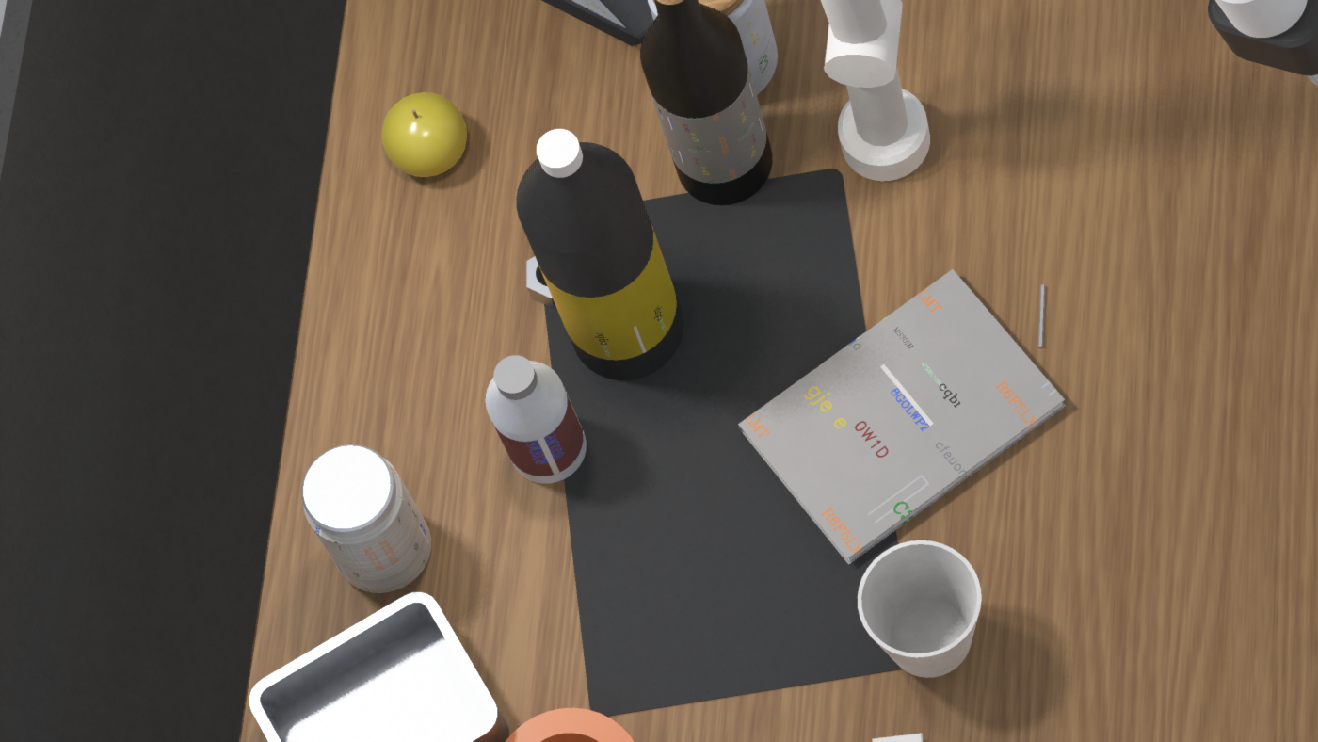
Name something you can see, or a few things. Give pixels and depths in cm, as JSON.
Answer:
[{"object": "jar", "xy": [365, 518], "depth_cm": 280.0}, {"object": "bottle", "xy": [535, 420], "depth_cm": 283.4}]

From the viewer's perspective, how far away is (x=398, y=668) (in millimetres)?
2887

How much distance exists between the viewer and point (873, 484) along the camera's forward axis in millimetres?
2877

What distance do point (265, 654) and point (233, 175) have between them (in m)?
0.652

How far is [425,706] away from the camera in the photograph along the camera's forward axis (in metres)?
2.872

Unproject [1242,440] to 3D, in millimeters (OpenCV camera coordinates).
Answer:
(432, 51, 2862)

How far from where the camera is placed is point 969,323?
2.917 m

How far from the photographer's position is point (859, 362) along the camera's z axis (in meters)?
2.918

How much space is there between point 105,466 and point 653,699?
533 mm

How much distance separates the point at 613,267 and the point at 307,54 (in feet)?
3.142

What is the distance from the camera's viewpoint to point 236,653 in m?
3.487

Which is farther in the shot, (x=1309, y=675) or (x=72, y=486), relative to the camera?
(x=72, y=486)

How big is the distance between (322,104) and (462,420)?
0.829 metres

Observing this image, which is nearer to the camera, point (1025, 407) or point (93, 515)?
point (1025, 407)

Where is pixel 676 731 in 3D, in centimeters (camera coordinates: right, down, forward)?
(1.3, 26.5, 283.8)

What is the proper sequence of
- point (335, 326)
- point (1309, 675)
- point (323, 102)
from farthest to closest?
1. point (323, 102)
2. point (335, 326)
3. point (1309, 675)

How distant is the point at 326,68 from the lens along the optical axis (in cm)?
372.8

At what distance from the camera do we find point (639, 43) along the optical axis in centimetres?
306.7
